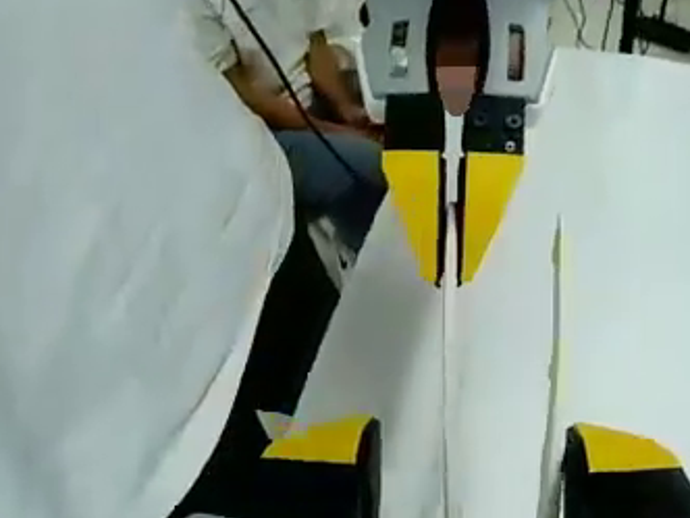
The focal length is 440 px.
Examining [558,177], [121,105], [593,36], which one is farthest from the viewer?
[593,36]

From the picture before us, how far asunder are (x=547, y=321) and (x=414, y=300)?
10.1 cm

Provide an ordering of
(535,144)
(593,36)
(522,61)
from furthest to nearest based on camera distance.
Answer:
(593,36)
(535,144)
(522,61)

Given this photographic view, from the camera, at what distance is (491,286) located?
32.2cm

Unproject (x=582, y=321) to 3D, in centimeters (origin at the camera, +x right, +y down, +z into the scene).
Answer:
(16.8, 4.8, 28.1)

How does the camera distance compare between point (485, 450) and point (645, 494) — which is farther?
point (485, 450)

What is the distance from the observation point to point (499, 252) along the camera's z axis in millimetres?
340

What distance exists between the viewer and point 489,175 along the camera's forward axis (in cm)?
14.2

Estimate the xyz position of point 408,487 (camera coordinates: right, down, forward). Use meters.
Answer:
(0.031, 0.142, 0.245)

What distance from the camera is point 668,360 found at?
239mm

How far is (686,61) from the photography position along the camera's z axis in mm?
1748

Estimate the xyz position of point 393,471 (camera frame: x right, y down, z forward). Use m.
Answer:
(0.024, 0.134, 0.254)

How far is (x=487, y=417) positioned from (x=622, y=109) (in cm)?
40.9

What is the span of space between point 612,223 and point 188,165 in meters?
0.335

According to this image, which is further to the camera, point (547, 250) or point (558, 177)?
point (558, 177)

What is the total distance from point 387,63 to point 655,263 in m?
0.282

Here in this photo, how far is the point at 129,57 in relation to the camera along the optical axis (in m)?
0.201

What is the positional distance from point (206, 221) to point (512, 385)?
22.4cm

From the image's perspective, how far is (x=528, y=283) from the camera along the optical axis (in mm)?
314

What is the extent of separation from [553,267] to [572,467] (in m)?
0.261

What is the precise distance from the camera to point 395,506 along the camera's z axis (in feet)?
0.785

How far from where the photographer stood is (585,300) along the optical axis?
0.290 meters

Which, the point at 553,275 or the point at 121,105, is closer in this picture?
the point at 121,105
